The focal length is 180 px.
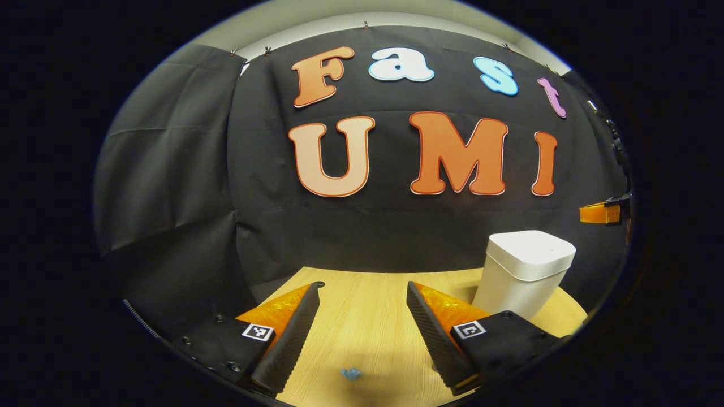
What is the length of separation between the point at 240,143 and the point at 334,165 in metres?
0.374

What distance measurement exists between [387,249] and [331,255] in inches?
8.65

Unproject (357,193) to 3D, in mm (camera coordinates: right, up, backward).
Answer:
(-11, 45, -597)

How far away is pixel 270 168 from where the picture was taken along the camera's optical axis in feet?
2.002

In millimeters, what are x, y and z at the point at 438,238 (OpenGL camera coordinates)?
(272, -132, -584)

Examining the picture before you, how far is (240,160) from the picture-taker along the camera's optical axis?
0.533 m

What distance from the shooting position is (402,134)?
521mm

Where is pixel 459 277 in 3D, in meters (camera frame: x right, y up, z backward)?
(0.363, -0.301, -0.544)

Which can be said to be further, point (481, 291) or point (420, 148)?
point (420, 148)

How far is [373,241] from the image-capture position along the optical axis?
2.055 feet

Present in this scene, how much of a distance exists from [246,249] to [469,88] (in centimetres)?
107.3

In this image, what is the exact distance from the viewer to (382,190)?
1.902ft

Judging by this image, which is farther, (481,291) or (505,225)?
(505,225)

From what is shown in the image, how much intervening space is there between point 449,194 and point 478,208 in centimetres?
13.1

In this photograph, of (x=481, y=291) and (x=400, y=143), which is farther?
(x=400, y=143)

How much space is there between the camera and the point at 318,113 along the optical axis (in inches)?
21.85

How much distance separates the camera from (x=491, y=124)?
0.435 m

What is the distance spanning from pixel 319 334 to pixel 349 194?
489 millimetres

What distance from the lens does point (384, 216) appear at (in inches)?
23.61

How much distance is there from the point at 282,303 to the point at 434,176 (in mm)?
545

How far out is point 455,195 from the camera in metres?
0.540
